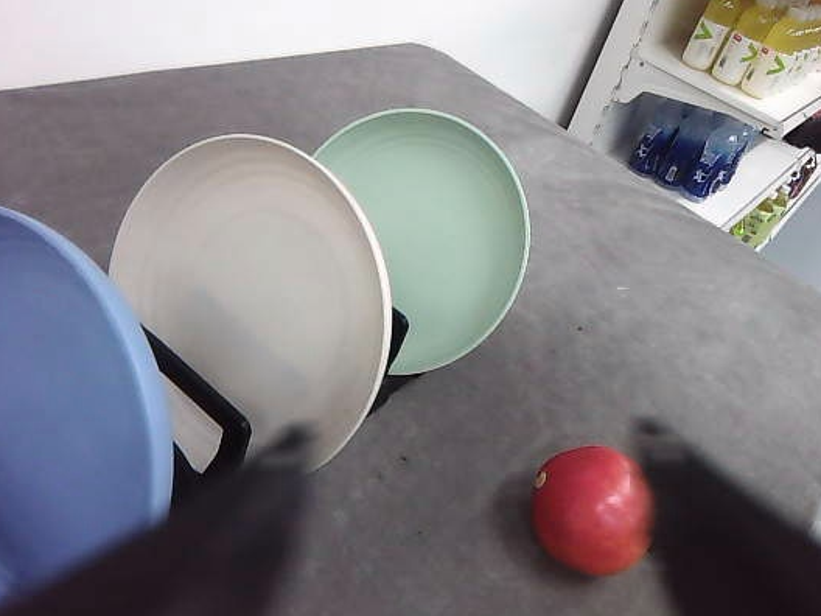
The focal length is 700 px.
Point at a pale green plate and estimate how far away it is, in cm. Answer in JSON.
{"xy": [440, 195], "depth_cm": 55.4}
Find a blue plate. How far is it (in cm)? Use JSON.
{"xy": [62, 419], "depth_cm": 32.4}
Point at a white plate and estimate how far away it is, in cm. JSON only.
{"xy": [246, 260], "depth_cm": 44.0}
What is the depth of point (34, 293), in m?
0.329
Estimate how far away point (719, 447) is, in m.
0.616
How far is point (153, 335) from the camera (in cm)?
42.0
